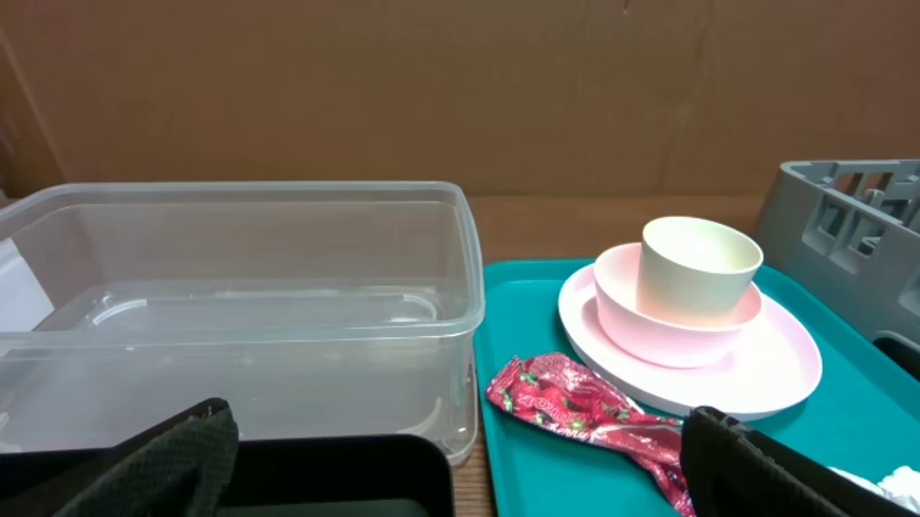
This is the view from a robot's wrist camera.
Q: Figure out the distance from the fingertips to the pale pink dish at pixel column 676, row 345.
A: 26.7 centimeters
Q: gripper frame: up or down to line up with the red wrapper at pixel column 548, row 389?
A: down
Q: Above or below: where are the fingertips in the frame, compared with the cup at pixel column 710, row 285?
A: below
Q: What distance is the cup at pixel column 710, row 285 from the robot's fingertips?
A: 25.5 centimeters
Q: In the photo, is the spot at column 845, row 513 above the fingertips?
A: no
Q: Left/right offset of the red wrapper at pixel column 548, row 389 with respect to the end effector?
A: right by 5.6 centimeters
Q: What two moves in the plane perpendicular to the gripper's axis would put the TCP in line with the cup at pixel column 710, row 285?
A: right by 15.9 centimeters, down by 7.1 centimeters
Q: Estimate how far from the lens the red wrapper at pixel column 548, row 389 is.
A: 29.4 centimeters
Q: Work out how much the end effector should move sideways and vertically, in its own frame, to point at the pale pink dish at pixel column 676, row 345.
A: right by 14.7 centimeters, down by 11.9 centimeters
